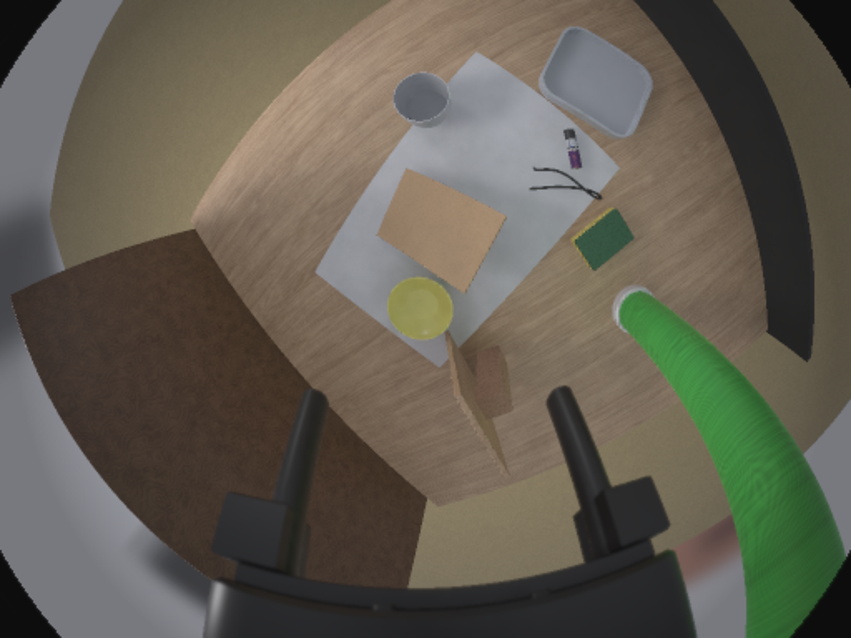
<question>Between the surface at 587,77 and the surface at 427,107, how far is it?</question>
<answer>276 mm</answer>
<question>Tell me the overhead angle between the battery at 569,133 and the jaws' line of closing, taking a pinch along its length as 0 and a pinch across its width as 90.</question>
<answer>76 deg</answer>
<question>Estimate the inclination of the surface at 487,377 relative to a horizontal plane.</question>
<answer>90 deg</answer>
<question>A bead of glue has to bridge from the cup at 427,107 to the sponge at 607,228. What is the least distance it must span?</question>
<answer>274 mm</answer>
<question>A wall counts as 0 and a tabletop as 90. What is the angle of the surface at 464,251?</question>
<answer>65 deg</answer>
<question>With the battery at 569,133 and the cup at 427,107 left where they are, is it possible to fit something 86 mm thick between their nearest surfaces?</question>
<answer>yep</answer>
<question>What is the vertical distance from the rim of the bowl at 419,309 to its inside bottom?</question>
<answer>25 mm</answer>
